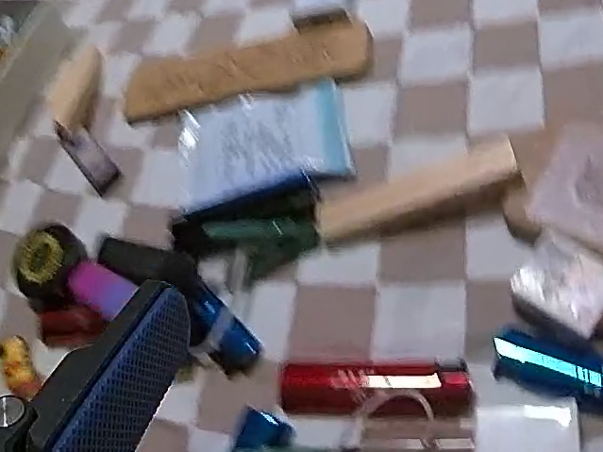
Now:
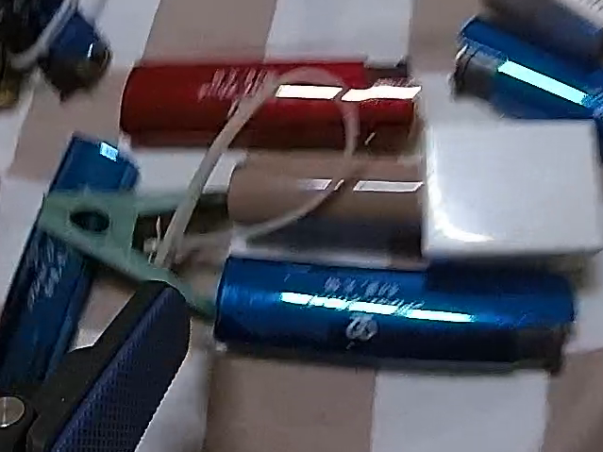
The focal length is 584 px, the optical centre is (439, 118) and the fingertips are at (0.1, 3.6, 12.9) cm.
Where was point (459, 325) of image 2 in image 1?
out of view
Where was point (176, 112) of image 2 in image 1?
[317, 397]
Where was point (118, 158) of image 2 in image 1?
[278, 422]
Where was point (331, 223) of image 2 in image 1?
out of view
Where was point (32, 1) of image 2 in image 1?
[196, 308]
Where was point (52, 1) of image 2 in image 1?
[211, 308]
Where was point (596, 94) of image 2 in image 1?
[587, 370]
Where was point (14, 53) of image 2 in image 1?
[191, 346]
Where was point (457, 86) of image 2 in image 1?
[496, 372]
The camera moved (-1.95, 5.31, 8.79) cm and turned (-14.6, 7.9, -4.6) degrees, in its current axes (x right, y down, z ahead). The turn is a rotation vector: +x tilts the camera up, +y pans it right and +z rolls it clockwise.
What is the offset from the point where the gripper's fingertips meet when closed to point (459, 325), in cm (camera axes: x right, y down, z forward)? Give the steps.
In image 1: out of view, so can't triangulate
Depth by eye ≈ 11.8 cm
Right of the camera ≈ 0.4 cm
Down from the camera ≈ 4.4 cm
From the fingertips = (right, down, depth) - fingertips = (0.4, 4.4, 11.8) - (0.1, 3.6, 12.9) = (0.3, 0.8, -1.1) cm
Between the fingers? yes
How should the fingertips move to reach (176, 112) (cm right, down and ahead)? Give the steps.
In image 1: (317, 397)
Lens distortion: too large to triangulate
Depth by eye ≈ 14.1 cm
Right of the camera ≈ -6.8 cm
Down from the camera ≈ -0.1 cm
From the fingertips = (right, down, depth) - fingertips = (-6.8, -0.1, 14.1) - (0.1, 3.6, 12.9) = (-6.9, -3.7, 1.2) cm
Between the fingers? no
